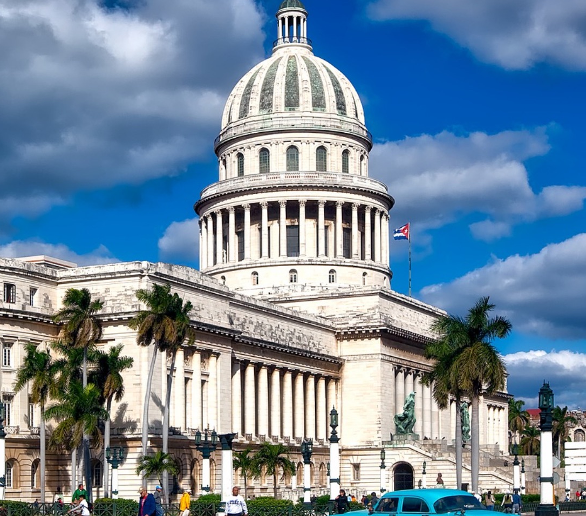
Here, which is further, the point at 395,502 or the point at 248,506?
the point at 248,506

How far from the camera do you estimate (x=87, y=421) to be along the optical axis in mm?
68625

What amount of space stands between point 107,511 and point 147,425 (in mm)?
14631

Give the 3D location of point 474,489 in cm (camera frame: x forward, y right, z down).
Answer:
(7345, 1058, 1351)

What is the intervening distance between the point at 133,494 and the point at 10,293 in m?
14.6

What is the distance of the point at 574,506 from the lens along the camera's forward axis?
245 feet

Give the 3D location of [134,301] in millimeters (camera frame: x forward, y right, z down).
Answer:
(79612, -10116, 2800)

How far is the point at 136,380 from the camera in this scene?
7912 centimetres

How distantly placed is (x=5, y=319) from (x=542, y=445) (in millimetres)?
36679

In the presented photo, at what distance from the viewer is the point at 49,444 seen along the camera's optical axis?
75199 millimetres

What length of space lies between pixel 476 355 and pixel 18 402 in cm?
2847

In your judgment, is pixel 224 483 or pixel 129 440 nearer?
pixel 224 483

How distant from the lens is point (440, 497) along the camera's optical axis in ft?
106

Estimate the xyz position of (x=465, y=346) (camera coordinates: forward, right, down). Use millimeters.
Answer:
(72723, 9960, 5133)

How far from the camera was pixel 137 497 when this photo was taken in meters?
74.5

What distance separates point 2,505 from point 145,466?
13358mm

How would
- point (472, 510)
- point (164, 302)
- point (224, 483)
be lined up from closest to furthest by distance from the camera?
point (472, 510)
point (224, 483)
point (164, 302)

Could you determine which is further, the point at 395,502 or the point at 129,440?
the point at 129,440

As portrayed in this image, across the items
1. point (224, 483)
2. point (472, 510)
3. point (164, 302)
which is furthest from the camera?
point (164, 302)

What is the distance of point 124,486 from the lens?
78.0m

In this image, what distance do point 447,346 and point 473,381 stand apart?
3553 millimetres

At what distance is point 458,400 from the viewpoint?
73.8 m

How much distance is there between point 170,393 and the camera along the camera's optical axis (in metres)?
79.0
